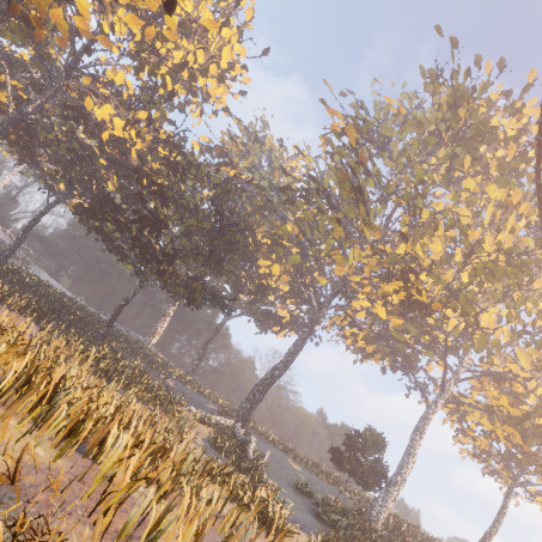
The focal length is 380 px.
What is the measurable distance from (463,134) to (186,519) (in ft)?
137

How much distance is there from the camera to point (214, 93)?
4078cm

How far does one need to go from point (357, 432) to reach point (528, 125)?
100ft

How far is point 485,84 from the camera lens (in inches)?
1310

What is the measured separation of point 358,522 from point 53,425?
2311 centimetres

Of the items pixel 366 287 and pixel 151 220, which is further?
pixel 366 287

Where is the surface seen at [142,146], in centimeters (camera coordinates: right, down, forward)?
(-1279, -1212, 3992)

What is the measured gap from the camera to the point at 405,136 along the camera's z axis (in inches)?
1525

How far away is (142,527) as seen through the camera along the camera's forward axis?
252 inches

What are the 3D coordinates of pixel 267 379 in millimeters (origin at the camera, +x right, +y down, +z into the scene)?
(-314, 9917, 33462)

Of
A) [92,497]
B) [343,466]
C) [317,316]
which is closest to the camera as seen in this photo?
[92,497]

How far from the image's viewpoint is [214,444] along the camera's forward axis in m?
22.7

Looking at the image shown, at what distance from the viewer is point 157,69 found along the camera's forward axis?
30.2m

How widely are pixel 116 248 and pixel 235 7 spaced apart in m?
24.7

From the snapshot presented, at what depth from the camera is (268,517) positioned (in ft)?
43.9

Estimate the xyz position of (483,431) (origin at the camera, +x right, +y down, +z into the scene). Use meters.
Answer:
(19.04, 14.43, 32.82)

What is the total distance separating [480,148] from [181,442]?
35815mm

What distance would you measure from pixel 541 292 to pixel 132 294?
33.1m

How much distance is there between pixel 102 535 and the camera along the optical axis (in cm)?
482

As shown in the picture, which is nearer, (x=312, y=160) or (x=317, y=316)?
(x=312, y=160)

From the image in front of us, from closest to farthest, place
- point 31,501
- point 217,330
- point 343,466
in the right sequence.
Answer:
point 31,501 → point 343,466 → point 217,330

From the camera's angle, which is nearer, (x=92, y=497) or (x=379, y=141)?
(x=92, y=497)

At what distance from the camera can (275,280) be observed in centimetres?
4381
